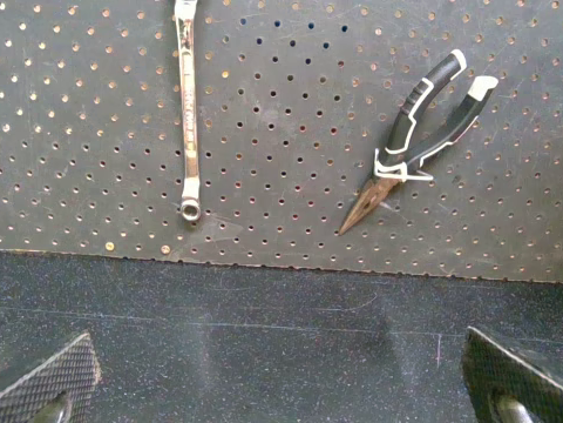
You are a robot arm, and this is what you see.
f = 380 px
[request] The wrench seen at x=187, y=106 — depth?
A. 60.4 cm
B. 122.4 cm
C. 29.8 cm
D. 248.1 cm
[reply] C
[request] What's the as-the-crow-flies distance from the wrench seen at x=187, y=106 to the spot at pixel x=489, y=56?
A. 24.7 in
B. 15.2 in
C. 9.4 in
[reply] C
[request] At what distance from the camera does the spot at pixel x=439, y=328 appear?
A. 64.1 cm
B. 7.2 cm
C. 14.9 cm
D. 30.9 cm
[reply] D
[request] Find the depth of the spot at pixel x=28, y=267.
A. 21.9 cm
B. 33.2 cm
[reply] B
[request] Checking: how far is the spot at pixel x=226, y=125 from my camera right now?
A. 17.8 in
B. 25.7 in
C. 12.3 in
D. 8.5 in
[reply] C
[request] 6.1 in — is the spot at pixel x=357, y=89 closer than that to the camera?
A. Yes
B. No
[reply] B
